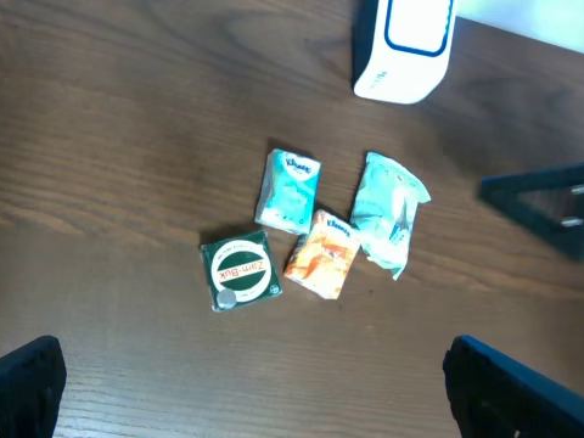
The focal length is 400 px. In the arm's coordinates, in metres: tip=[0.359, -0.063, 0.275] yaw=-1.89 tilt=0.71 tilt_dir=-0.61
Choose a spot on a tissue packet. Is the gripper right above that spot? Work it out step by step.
Tissue packet: at (392, 192)
Spot straight below the gripper: (174, 320)
Offset right in the image ≈ 0.208 m
Offset up in the image ≈ 0.128 m
Image right, in the arm's axes = (cos(yaw), sin(yaw)) = (cos(-1.89), sin(-1.89)) = (-0.314, -0.949)
Image up, in the arm's axes = (-sin(yaw), cos(yaw)) = (0.949, -0.314)
Move = offset right × image right + offset up × image up = 0.208 × (-0.314, -0.949) + 0.128 × (0.949, -0.314) = (0.056, -0.238) m
Goal = tip + move = (0.359, -0.063) + (0.056, -0.238) = (0.415, -0.301) m
Length of the move = √(0.056² + (-0.238)²) = 0.244 m
Lined up (within 0.02 m)? 0.244 ≥ 0.02, so no
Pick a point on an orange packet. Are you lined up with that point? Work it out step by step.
Orange packet: at (325, 251)
Spot straight below the gripper: (174, 320)
Offset right in the image ≈ 0.135 m
Offset up in the image ≈ 0.066 m
Image right, in the arm's axes = (cos(yaw), sin(yaw)) = (cos(-1.89), sin(-1.89)) = (-0.314, -0.949)
Image up, in the arm's axes = (-sin(yaw), cos(yaw)) = (0.949, -0.314)
Move = offset right × image right + offset up × image up = 0.135 × (-0.314, -0.949) + 0.066 × (0.949, -0.314) = (0.020, -0.149) m
Goal = tip + move = (0.359, -0.063) + (0.020, -0.149) = (0.379, -0.212) m
Length of the move = √(0.020² + (-0.149)²) = 0.150 m
Lined up (within 0.02 m)? 0.150 ≥ 0.02, so no
